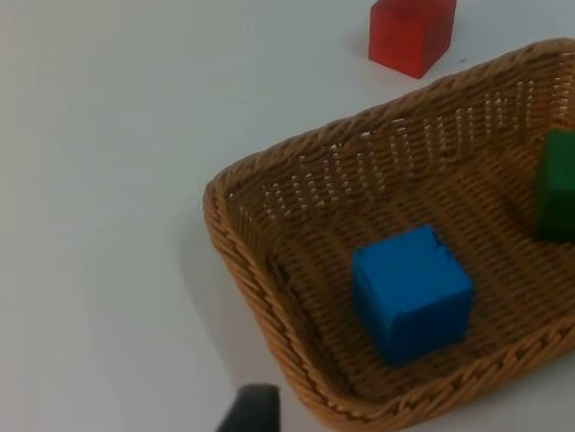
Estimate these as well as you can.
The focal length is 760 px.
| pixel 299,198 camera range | 48.6 cm |
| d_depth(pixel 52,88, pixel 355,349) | 18.5 cm |
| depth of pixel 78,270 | 49.7 cm |
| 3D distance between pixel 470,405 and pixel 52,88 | 41.0 cm |
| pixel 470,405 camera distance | 41.8 cm |
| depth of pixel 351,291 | 46.0 cm |
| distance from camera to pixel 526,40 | 62.4 cm |
